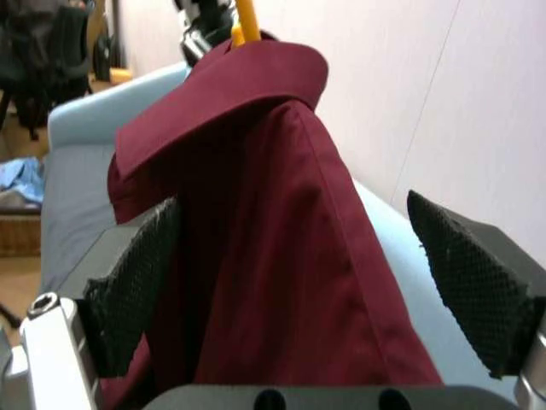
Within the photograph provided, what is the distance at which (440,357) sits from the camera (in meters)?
0.507

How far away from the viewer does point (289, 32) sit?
837mm

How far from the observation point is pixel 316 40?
2.457 feet

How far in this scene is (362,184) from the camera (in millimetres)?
688

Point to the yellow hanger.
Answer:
[246,20]
